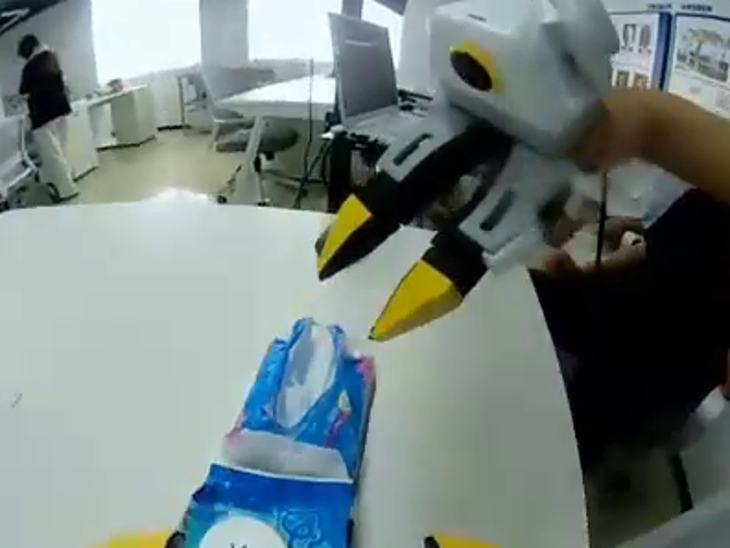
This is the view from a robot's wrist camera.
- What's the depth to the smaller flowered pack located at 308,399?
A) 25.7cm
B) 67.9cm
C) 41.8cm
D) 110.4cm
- A
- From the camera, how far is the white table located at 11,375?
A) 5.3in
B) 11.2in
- B
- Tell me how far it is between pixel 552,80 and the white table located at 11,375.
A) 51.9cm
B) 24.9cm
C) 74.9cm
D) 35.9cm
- A
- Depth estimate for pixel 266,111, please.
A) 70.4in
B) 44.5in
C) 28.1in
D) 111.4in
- A
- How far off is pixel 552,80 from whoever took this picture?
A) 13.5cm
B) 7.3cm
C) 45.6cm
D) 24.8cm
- A
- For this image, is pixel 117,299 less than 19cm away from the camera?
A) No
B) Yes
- A
